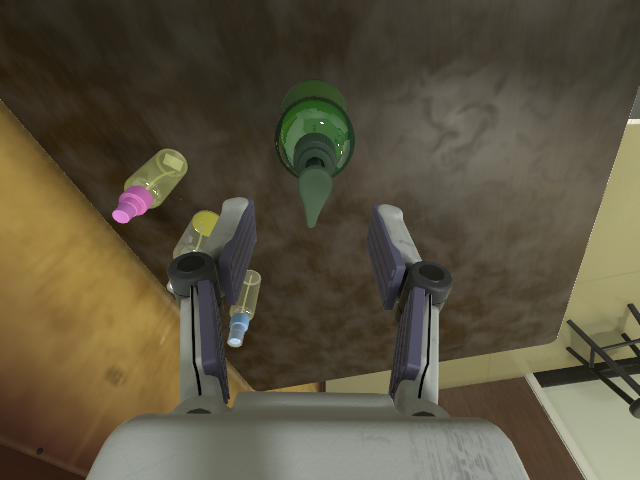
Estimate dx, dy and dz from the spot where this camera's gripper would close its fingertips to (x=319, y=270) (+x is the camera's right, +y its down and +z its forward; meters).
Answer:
(0.003, 0.045, 0.293)

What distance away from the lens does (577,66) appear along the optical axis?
279mm

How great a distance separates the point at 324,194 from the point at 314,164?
0.082ft

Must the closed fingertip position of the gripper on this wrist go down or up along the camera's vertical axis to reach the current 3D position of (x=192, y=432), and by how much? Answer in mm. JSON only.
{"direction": "down", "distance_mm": 33}

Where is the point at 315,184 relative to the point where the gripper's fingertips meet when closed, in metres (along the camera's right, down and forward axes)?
(0.001, -0.032, 0.039)

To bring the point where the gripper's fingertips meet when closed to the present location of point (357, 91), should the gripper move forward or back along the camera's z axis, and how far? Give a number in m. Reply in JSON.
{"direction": "forward", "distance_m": 0.152}

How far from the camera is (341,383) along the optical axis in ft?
6.916

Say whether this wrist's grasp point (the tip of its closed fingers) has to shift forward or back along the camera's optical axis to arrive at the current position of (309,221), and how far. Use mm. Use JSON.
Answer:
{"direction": "forward", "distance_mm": 59}

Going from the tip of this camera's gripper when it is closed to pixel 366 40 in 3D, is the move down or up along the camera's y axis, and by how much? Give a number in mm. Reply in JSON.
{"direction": "up", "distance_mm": 176}

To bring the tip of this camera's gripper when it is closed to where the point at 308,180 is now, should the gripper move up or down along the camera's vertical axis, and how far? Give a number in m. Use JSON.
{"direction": "up", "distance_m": 0.034}

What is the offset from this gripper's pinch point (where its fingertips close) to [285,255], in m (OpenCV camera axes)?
(-0.044, 0.023, 0.275)

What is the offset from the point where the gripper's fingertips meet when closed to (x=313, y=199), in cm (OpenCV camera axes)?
(-0.1, -2.4, 4.6)

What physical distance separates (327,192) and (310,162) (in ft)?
0.102

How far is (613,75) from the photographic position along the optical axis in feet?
0.932

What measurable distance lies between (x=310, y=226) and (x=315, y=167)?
1.72 inches

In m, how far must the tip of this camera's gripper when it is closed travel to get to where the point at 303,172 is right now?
0.052

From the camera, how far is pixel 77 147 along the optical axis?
0.316m

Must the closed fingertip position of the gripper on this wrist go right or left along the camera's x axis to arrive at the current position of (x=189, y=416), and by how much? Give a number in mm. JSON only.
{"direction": "left", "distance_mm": 19}

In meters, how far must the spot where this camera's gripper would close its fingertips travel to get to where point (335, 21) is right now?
0.222

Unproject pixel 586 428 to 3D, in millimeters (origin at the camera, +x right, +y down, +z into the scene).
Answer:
(1594, 1128, 1774)
